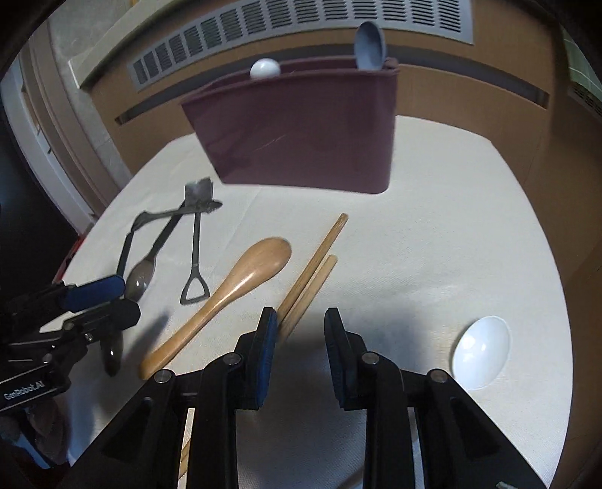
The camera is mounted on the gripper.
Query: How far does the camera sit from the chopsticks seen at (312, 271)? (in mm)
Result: 149 millimetres.
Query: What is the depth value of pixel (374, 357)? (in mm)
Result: 78 millimetres.
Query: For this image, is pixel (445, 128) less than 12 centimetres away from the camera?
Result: Nope.
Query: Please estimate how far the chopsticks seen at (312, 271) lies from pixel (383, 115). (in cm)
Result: 11.6 centimetres.
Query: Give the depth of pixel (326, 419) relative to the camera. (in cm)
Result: 9.5 centimetres.
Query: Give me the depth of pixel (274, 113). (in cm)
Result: 14.7 centimetres.
